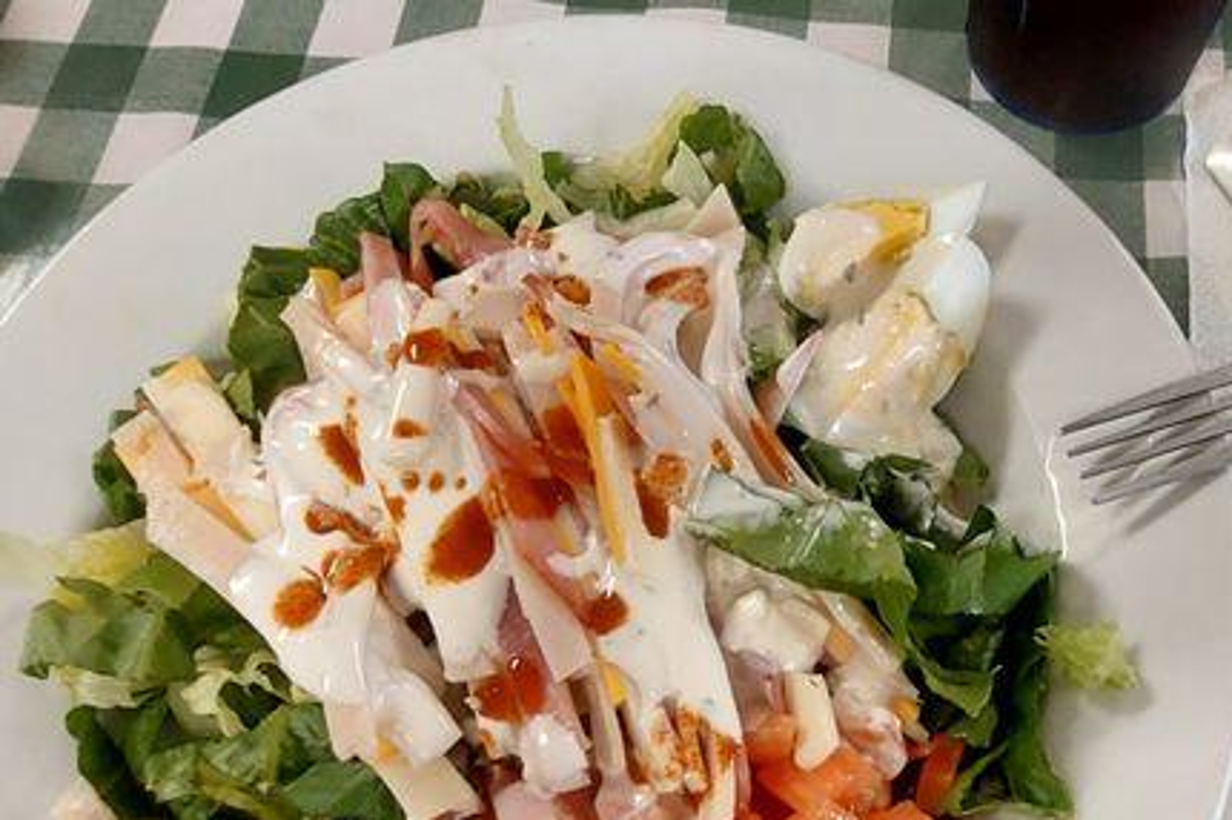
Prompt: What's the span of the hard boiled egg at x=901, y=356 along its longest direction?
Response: 0.056 m.

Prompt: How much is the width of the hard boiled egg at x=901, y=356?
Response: 0.030 m.

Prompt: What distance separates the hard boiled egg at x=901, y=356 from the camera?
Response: 0.508 m.

